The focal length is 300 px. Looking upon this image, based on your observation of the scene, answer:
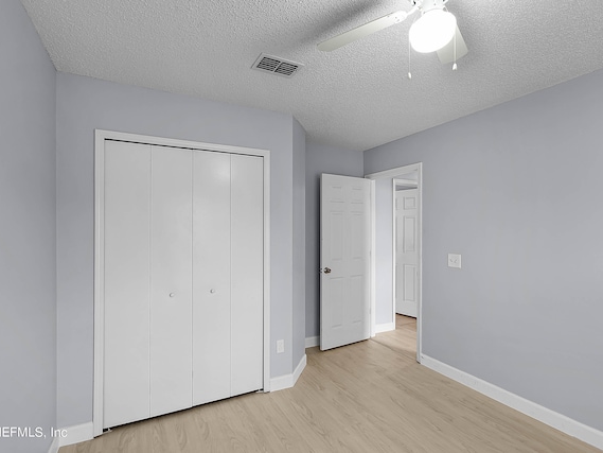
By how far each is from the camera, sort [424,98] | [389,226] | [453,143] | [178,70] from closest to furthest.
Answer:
1. [178,70]
2. [424,98]
3. [453,143]
4. [389,226]

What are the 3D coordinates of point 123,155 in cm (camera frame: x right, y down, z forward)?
(-130, -52, 216)

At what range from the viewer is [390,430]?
220 cm

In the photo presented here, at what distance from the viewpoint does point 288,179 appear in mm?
2802

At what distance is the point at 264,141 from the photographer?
8.88 ft

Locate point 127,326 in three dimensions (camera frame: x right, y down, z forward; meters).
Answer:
(-1.27, 0.72, 2.15)

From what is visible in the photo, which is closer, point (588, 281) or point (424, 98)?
point (588, 281)

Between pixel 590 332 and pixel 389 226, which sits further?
pixel 389 226

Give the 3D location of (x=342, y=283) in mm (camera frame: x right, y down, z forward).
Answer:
(504, 708, 3771)

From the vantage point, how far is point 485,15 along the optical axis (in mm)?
1562

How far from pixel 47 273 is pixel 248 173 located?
1.56 m

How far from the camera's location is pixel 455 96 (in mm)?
2510

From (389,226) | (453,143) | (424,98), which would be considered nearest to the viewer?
(424,98)

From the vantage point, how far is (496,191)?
2.68m

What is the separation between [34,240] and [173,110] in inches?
52.2

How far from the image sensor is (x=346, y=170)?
406 cm

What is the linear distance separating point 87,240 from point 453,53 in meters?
2.44

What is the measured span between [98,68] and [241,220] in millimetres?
1447

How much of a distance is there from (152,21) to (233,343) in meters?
2.30

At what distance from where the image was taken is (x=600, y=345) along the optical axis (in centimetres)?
208

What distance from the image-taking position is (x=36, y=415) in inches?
61.3

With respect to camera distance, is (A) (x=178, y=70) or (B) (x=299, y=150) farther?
(B) (x=299, y=150)

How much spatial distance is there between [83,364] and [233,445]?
1.16 metres
